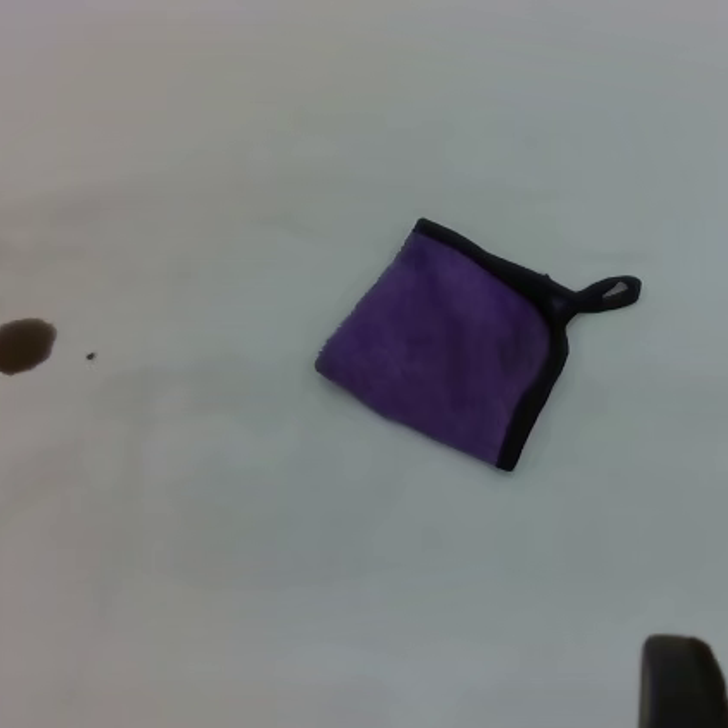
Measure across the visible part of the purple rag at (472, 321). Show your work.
Real size: about 11.4 cm
Edge pixels: (391, 262), (555, 382)
Apparent size = sqrt((555 - 391)^2 + (382 - 262)^2) = 203 px
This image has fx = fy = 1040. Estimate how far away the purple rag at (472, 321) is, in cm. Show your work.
Distance = focal length * real size / apparent size = 1040 * 11.4 / 203 = 58.4 cm
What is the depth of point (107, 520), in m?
0.505
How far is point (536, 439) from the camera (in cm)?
53.6
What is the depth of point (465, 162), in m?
0.633
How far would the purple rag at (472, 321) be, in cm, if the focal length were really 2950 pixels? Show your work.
Distance = focal length * real size / apparent size = 2950 * 11.4 / 203 = 165.7 cm
